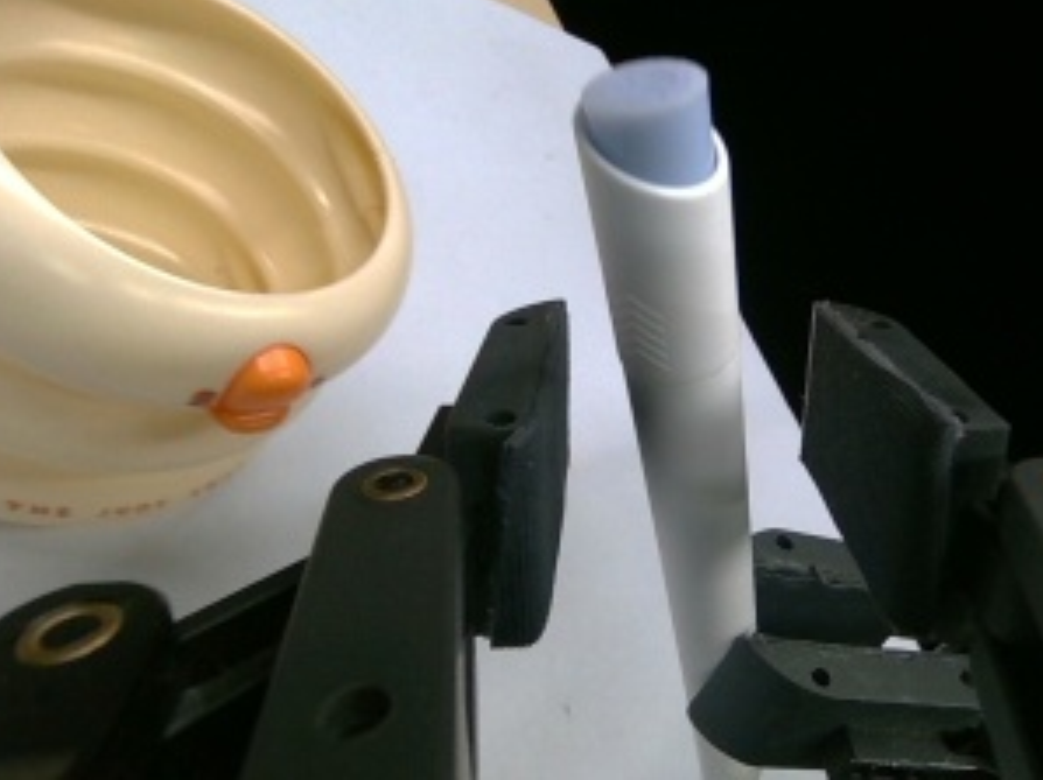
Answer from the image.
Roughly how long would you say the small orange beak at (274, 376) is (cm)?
2

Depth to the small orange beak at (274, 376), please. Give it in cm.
14

